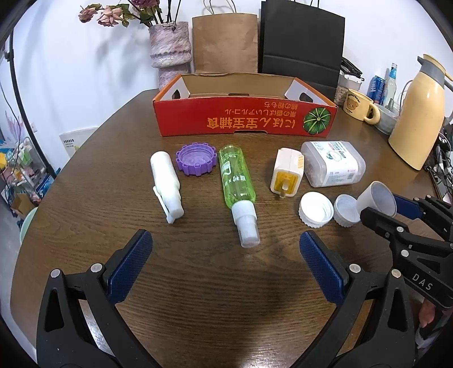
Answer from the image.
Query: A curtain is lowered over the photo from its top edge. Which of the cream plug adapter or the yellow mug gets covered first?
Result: the yellow mug
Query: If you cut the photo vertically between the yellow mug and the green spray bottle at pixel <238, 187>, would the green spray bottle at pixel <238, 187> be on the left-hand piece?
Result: yes
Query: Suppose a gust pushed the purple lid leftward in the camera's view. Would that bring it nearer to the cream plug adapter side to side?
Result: no
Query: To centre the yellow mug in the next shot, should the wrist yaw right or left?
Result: right
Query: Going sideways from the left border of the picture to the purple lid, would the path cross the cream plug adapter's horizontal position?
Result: no
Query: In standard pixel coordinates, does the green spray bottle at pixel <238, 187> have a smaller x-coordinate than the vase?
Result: no
